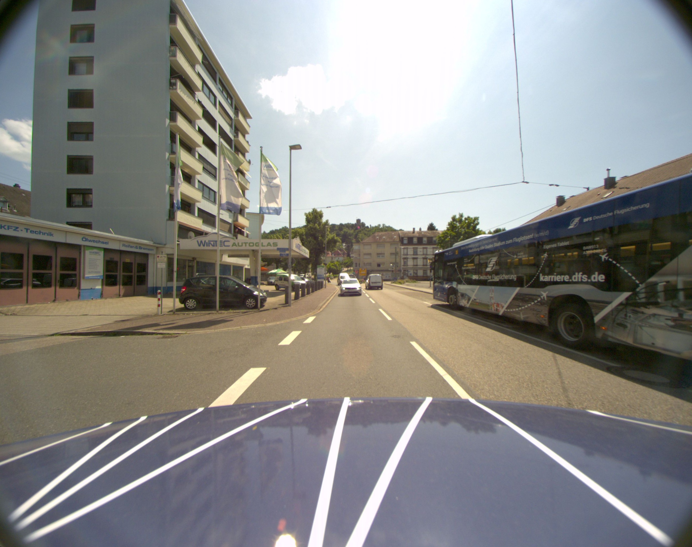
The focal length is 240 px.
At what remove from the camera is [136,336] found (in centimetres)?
722

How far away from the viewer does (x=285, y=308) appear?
40.2 feet

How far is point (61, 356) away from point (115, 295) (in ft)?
45.3

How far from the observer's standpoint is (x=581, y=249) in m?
7.09

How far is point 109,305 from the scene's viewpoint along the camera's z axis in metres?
13.4

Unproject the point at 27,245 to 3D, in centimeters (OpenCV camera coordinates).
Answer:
(-1527, -146, 1161)

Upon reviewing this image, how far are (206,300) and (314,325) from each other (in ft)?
19.3

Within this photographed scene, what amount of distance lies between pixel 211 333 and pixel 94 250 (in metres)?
13.1

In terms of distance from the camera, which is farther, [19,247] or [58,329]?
[19,247]

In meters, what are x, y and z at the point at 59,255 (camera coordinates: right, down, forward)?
(-15.24, -1.11, 12.88)

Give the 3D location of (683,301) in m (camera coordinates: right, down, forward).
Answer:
(4.53, 0.35, 3.28)

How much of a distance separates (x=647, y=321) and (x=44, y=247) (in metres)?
21.7

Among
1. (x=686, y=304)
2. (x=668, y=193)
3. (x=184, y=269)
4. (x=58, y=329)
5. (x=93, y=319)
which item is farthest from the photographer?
(x=184, y=269)

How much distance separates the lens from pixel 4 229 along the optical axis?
10.6 metres

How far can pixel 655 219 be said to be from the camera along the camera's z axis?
11.9ft

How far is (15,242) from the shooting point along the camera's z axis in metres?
11.1

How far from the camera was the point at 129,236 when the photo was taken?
19.2m

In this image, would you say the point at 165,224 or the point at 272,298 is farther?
the point at 165,224

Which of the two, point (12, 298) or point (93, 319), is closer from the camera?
point (93, 319)

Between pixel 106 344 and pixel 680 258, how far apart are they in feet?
39.2

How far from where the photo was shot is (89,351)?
230 inches

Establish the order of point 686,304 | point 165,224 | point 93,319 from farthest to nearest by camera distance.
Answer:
1. point 165,224
2. point 93,319
3. point 686,304

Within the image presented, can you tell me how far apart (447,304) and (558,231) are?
652 cm
